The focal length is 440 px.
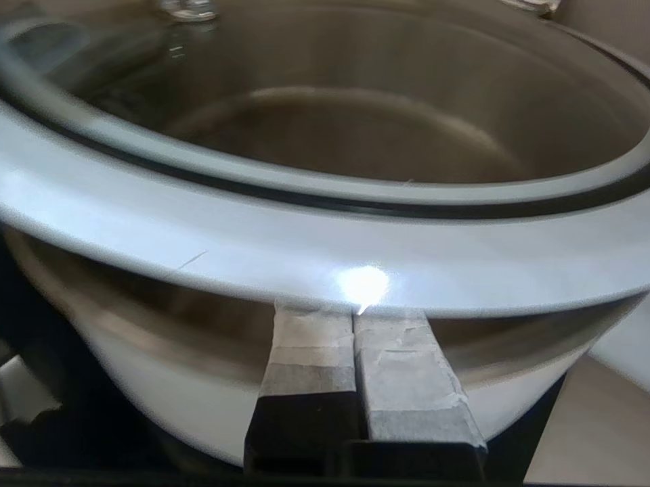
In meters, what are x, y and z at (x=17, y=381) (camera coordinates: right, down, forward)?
(-0.179, 0.080, 0.243)

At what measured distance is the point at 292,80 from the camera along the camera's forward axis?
326 millimetres

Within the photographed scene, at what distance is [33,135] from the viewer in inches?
4.09

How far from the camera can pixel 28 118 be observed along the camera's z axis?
10.7 cm

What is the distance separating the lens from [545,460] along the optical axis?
0.745 feet

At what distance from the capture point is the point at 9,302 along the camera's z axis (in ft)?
0.91

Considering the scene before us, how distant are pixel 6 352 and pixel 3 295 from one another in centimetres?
4.7

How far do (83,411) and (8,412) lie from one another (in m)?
0.04

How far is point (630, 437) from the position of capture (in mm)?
237

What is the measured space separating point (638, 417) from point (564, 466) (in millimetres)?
57

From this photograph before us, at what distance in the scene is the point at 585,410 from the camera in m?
0.25

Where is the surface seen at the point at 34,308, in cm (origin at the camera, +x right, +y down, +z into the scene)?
(-19.2, 4.3, 27.7)

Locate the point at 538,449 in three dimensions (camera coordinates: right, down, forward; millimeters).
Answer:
(112, 109, 231)

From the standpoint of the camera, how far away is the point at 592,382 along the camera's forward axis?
25.9 cm

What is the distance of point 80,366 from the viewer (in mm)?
251
